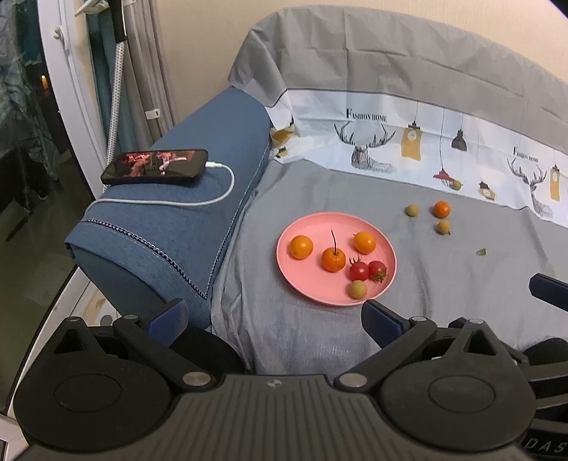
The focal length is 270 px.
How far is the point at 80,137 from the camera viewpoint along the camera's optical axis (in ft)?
2.56

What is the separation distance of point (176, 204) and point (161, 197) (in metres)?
0.03

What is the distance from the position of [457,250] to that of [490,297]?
121 millimetres

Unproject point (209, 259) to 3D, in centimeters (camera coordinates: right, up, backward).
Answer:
(-10.6, -4.0, -36.5)

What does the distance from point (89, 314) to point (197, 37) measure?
3.805ft

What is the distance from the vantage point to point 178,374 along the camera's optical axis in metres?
0.06

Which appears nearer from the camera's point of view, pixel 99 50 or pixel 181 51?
pixel 99 50

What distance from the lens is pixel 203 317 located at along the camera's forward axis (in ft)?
1.08

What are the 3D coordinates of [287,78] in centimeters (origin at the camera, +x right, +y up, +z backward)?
(1.1, 42.5, -66.1)

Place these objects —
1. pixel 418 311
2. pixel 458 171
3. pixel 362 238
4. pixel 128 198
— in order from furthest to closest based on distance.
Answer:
pixel 458 171, pixel 362 238, pixel 418 311, pixel 128 198

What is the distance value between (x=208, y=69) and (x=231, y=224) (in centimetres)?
77.4

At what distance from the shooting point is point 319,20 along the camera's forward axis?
1.894ft

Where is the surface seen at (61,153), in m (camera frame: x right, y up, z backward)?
(-1.459, 0.521, -1.250)

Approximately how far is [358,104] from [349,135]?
3.81 inches

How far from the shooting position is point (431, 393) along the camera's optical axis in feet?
0.16

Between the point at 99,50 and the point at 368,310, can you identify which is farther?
the point at 99,50

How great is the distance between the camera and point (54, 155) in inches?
49.63

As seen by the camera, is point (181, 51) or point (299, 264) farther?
point (181, 51)

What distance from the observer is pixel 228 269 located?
0.41m

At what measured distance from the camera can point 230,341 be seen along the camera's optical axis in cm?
33.5

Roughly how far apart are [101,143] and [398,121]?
3.575 feet

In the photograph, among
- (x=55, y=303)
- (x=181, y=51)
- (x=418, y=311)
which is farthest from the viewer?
(x=181, y=51)

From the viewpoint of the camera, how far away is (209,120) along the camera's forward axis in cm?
51.1
